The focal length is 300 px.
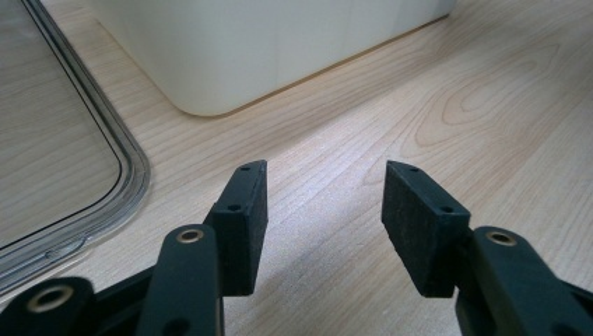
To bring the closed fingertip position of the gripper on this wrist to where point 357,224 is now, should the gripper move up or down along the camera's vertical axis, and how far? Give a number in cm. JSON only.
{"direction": "down", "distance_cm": 1.8}

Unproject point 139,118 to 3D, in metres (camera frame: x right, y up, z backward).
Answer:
(-0.091, 0.029, -0.174)

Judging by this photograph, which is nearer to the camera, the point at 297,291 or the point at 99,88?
the point at 297,291

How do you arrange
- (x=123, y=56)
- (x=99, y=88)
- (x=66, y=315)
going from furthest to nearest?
1. (x=123, y=56)
2. (x=99, y=88)
3. (x=66, y=315)

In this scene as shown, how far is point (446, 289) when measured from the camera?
0.246 ft

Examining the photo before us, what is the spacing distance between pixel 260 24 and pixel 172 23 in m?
0.042

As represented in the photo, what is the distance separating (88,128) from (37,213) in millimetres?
54

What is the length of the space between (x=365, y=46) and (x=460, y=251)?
189mm

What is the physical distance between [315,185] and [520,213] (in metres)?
0.100

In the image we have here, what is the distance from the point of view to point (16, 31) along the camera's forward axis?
0.737ft

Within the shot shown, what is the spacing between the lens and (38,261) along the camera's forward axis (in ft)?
0.381

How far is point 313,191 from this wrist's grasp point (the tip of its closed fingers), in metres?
0.034

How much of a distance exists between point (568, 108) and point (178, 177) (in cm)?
25.2

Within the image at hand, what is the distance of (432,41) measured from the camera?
10.08 inches

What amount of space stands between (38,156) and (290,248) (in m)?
0.134

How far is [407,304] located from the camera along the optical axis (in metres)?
0.116

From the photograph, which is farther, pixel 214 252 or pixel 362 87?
pixel 362 87

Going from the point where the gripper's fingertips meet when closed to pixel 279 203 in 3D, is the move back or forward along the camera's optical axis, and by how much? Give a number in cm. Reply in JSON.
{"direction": "forward", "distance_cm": 2.8}

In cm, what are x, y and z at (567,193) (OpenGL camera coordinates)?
(13.9, -1.3, -15.5)

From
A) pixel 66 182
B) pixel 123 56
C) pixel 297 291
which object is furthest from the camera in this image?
pixel 123 56

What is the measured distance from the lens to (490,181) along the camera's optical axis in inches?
6.21

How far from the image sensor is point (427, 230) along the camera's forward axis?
7.4cm

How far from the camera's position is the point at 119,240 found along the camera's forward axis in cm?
12.6

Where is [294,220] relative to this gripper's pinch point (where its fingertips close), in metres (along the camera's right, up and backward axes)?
(-0.011, -0.016, -0.023)

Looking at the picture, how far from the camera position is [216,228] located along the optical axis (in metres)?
0.072

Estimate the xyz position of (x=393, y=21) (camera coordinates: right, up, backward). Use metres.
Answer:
(0.073, 0.110, -0.227)

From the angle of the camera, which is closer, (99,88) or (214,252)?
(214,252)
